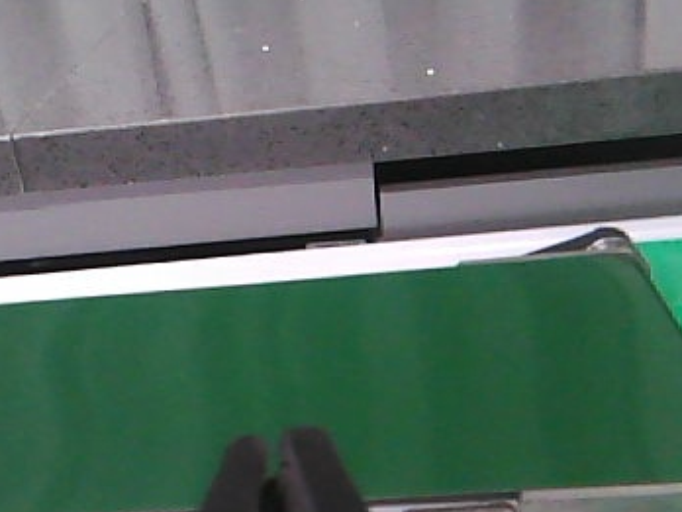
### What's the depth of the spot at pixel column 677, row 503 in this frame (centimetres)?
About 28.9 cm.

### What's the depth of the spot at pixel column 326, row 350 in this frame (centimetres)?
About 37.6 cm.

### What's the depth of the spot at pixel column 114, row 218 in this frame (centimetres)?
About 61.1 cm.

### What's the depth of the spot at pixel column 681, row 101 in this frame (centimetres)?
About 57.4 cm.

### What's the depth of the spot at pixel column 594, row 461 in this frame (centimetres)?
About 30.5 cm.

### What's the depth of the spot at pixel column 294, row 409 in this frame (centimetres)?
About 34.3 cm.

